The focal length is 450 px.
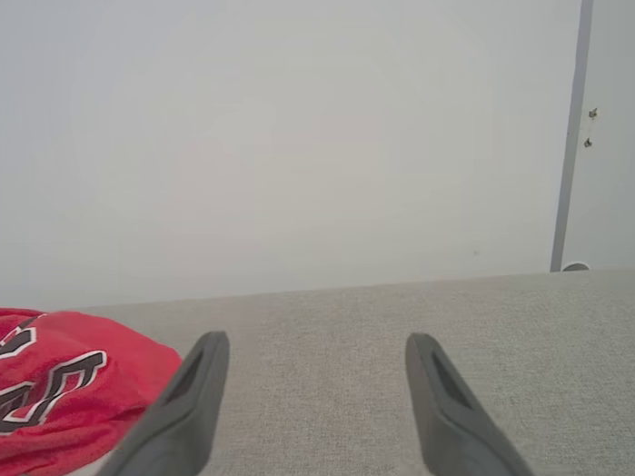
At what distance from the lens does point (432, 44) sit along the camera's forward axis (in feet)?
1.743

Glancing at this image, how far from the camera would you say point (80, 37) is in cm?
53.7

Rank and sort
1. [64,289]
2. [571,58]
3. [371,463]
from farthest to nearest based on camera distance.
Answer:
[64,289]
[571,58]
[371,463]

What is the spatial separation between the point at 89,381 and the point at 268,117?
40.3cm

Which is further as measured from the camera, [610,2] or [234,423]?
[610,2]

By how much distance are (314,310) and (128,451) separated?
362 millimetres

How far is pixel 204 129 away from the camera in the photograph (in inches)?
22.73

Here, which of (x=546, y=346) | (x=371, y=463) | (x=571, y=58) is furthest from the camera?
(x=571, y=58)

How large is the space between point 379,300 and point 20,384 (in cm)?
30.1

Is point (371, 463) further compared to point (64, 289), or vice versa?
point (64, 289)

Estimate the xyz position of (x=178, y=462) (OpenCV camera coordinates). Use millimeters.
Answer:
(-25, 40, 77)

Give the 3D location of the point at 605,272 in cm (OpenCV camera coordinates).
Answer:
(28.8, 3.4, 45.1)

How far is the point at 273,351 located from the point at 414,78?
366 mm

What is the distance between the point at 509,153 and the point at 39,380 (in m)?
0.550

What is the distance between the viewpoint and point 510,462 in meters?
0.069

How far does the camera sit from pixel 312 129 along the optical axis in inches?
22.61

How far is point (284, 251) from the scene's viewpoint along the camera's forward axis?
0.642 m

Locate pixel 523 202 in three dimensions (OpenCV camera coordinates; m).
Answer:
(0.271, -0.046, 0.600)

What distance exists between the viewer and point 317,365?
13.47 inches

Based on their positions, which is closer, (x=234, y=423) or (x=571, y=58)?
(x=234, y=423)

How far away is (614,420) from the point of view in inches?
10.55

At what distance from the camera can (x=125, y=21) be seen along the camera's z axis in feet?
1.734

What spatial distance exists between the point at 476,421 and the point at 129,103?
58.9cm
